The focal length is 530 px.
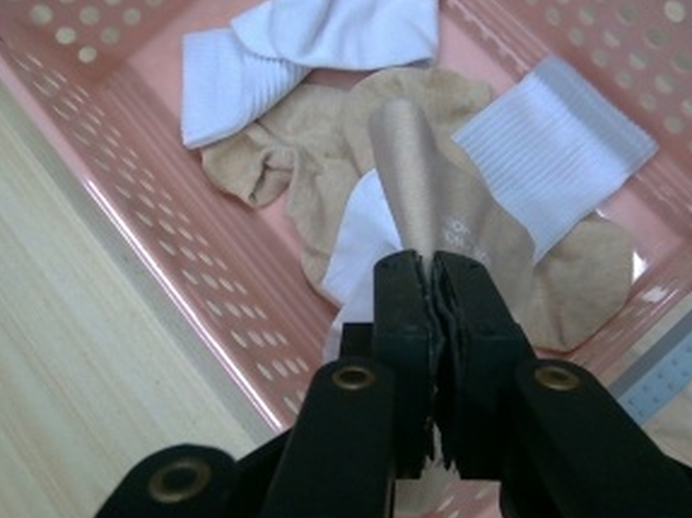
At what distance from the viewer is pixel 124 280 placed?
0.276 metres

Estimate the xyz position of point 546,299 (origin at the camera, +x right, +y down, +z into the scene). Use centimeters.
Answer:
(9.0, 1.8, 23.0)

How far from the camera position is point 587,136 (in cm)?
24.0

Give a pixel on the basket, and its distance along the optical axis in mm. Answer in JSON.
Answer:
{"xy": [169, 251], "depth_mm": 201}

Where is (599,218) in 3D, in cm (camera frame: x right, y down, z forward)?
(11.6, -1.9, 23.3)

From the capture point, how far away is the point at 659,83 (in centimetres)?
21.4

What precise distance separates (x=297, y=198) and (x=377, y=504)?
0.672 feet

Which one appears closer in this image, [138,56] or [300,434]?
[300,434]

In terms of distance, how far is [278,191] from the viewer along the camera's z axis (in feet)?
0.864

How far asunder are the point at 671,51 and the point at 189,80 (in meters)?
0.222

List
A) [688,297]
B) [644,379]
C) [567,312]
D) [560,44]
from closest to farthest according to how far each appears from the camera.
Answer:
1. [644,379]
2. [688,297]
3. [567,312]
4. [560,44]

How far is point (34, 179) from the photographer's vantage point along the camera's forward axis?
0.965 feet

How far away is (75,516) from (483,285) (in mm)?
257

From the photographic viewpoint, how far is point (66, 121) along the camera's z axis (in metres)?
0.214

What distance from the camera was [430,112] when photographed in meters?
0.248

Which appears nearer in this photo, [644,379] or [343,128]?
[644,379]

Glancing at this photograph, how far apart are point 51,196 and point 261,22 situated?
0.145 meters

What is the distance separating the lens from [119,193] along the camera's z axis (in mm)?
203
